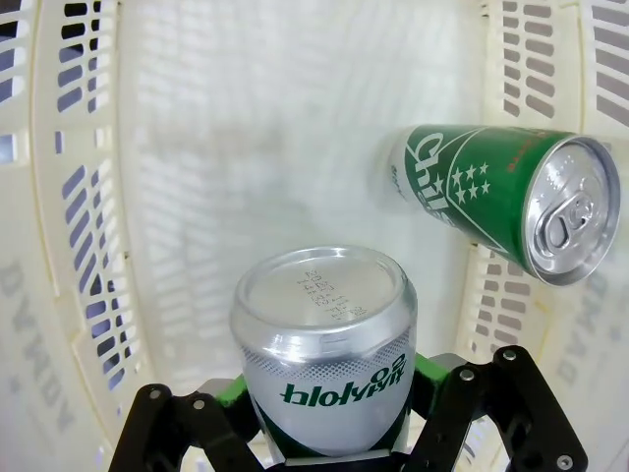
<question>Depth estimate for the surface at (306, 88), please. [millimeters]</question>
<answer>197</answer>
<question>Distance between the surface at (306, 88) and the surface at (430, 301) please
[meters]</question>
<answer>0.170</answer>
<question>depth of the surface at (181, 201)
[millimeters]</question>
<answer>208</answer>
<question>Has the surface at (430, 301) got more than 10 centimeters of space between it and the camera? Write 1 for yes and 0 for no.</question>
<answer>1</answer>
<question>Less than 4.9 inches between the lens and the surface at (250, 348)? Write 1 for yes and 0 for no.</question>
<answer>1</answer>
